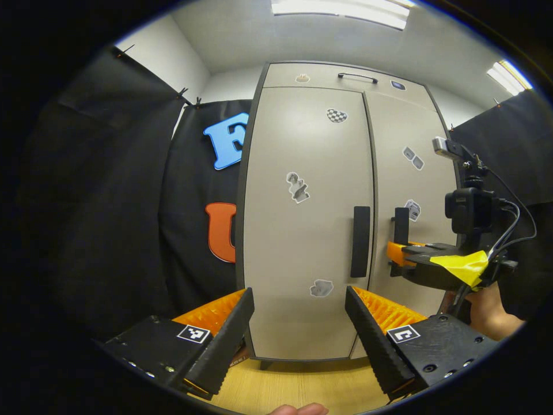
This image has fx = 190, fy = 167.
Operator: Depth estimate for the spot at pixel x=398, y=199, please.
Robot: Its depth is about 30.1 cm.
Operator: What's the camera's distance to the spot at pixel x=377, y=84?
Robot: 33.2 cm.
Operator: How far from the camera would you say the spot at pixel x=157, y=278 is?
Robot: Close to 56.0 cm.
